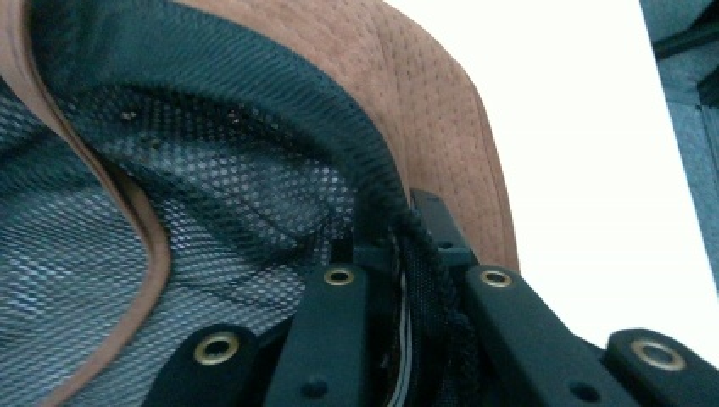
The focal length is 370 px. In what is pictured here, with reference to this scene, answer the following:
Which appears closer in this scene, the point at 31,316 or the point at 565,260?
the point at 31,316

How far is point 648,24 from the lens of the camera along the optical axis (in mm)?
1194

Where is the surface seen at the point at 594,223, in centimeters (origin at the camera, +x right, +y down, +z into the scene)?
(11.4, 1.0, 17.7)

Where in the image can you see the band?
(419,280)

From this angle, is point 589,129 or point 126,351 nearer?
point 126,351

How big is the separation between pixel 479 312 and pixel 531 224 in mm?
124

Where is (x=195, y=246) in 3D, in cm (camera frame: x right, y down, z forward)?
(-6.5, 1.7, 14.6)

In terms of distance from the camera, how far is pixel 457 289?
78mm

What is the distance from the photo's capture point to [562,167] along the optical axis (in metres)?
0.19

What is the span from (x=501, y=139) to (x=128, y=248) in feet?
0.61

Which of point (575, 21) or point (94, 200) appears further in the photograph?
point (575, 21)

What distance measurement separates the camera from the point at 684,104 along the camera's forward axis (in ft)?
3.36

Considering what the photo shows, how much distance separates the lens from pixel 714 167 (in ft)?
3.06

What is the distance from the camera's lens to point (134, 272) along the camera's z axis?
0.482 feet

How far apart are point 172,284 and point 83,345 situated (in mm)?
35

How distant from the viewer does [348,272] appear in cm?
7.7

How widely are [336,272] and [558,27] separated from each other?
25.2 cm

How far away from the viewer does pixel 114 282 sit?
0.475ft
